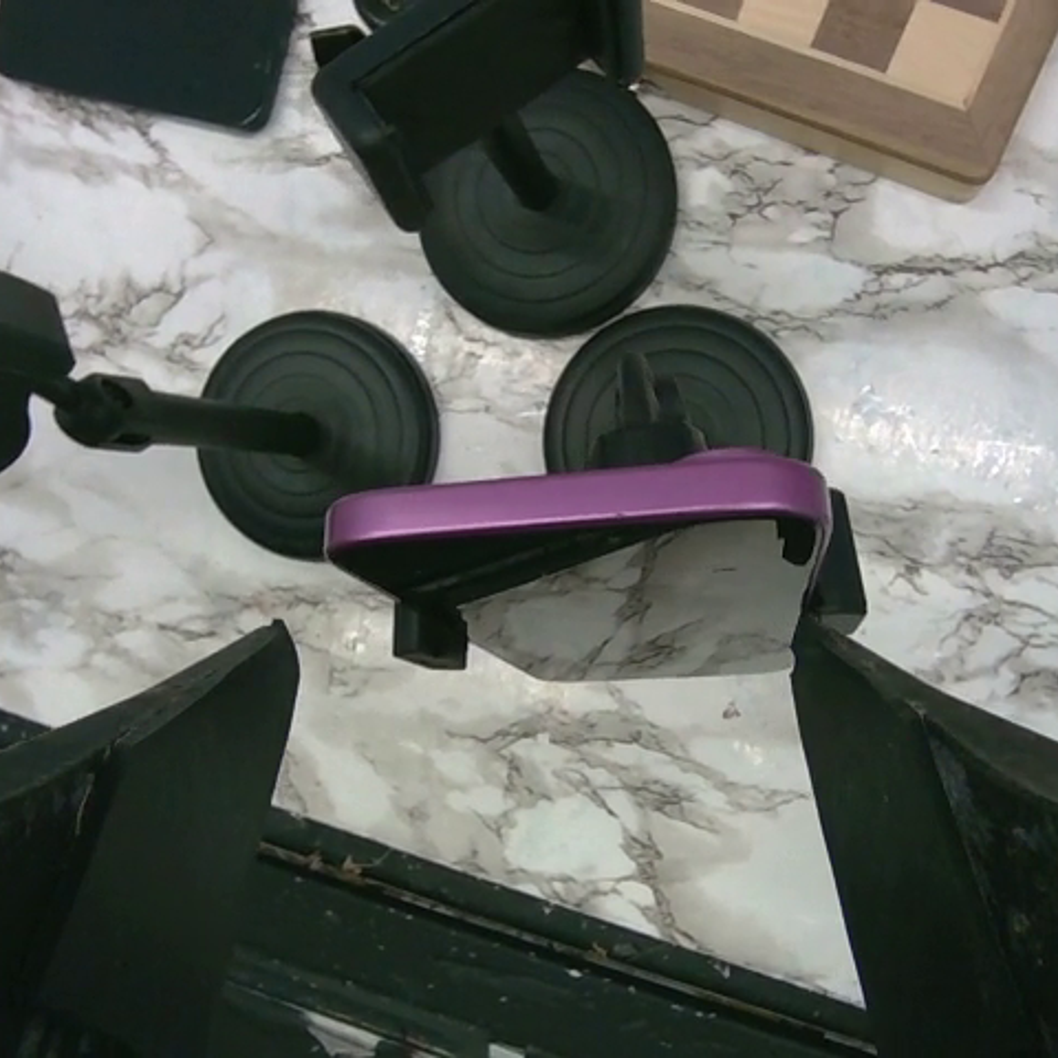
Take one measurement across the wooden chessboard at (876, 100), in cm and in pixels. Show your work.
Actual size ≈ 12.8 cm
Edges: (684, 100), (1023, 100)
Apparent size = 1023 − 684 = 339 px
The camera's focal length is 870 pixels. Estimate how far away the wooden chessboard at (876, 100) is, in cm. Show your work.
Depth = focal length × actual size / apparent size = 870 × 12.8 / 339 = 32.8 cm
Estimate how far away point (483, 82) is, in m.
0.197
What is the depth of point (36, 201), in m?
0.413
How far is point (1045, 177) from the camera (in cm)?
34.1
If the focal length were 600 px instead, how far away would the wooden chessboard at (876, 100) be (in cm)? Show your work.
Depth = focal length × actual size / apparent size = 600 × 12.8 / 339 = 22.7 cm
